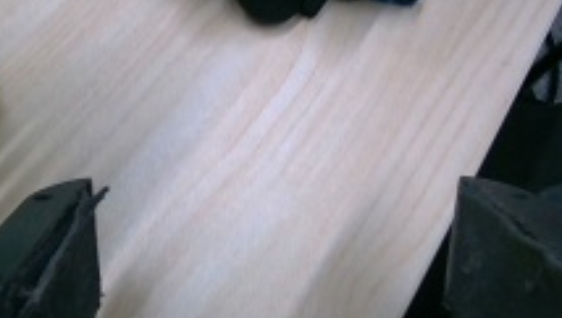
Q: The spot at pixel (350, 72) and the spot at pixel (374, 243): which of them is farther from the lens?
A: The spot at pixel (350, 72)
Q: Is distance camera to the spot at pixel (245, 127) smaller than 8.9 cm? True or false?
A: False
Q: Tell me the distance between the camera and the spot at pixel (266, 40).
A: 14.6 cm
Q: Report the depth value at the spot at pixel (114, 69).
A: 13.7 cm
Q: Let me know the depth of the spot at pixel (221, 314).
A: 11.2 cm
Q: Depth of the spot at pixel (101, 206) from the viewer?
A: 12.0 cm
